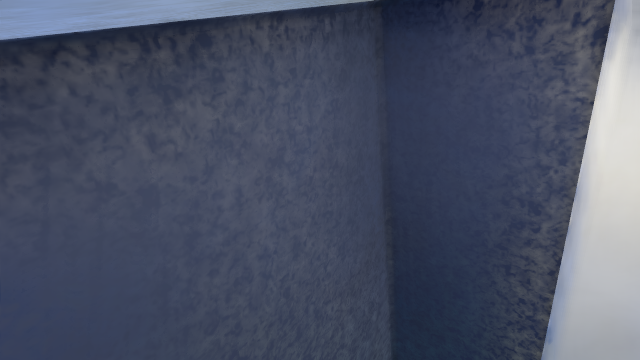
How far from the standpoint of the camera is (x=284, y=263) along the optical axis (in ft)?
3.74

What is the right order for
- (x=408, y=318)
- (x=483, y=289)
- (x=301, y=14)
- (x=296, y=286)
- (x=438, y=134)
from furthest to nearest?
(x=408, y=318), (x=483, y=289), (x=438, y=134), (x=296, y=286), (x=301, y=14)

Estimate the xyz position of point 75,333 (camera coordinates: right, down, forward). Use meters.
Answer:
(-0.472, 0.296, 0.680)

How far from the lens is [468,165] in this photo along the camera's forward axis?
1.33 metres

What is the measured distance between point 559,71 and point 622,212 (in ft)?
1.41

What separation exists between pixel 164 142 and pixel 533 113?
1.09m

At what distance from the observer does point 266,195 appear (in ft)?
3.35

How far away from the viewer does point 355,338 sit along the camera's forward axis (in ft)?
5.39

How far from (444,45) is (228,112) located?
791mm

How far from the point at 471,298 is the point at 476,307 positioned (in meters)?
0.05

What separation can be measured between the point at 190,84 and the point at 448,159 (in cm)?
98.9

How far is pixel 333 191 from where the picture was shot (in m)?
1.29

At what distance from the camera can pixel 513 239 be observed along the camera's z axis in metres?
1.33

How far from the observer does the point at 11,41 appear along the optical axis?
52.3 centimetres

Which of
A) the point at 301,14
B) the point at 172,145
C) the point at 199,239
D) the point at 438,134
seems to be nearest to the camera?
the point at 172,145

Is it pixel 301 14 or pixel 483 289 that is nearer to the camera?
pixel 301 14

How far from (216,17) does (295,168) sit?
1.588ft

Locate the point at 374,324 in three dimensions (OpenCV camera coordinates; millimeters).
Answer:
(276, 732, 1784)

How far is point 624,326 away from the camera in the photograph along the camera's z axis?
1.02 m

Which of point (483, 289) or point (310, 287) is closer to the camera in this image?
point (310, 287)

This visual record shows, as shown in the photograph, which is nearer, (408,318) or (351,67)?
(351,67)

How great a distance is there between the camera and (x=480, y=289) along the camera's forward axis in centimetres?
151.7

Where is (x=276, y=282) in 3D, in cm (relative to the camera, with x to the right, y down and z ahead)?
(-13.9, 32.7, 112.4)
